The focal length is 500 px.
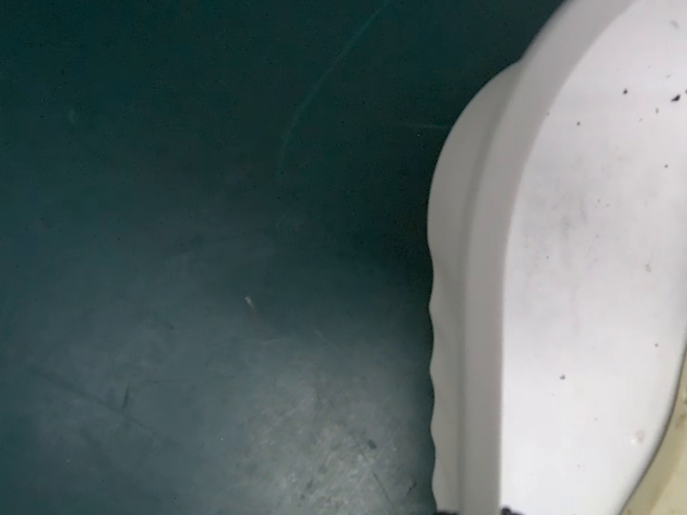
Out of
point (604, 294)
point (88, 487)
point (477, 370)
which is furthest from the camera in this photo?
point (88, 487)

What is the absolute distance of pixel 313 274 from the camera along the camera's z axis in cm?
14.4

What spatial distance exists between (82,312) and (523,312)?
0.112 m

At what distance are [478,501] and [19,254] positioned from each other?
4.79 inches

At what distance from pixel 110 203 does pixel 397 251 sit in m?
0.070

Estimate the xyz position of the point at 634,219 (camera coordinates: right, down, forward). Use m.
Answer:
(0.085, -0.011, 0.131)

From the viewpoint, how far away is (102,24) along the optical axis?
0.135 metres

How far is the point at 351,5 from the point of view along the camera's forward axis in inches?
5.22

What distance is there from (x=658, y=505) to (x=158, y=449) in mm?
148

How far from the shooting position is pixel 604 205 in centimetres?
13.0

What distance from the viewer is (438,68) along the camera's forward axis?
0.442 feet

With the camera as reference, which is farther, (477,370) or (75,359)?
(75,359)

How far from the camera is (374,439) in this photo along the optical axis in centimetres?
15.3

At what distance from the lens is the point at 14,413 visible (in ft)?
0.493

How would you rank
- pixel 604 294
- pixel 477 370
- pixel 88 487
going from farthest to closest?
pixel 88 487
pixel 604 294
pixel 477 370

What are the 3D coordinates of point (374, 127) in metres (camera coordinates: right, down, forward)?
(0.009, -0.033, 0.138)

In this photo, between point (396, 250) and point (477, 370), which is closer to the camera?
point (477, 370)

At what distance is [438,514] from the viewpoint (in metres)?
0.089

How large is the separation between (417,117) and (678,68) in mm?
74

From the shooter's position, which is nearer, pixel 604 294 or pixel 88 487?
pixel 604 294

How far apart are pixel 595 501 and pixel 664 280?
0.228 feet

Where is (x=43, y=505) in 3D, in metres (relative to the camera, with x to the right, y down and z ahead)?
(-0.073, 0.060, 0.155)

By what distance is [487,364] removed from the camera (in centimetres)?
7.3
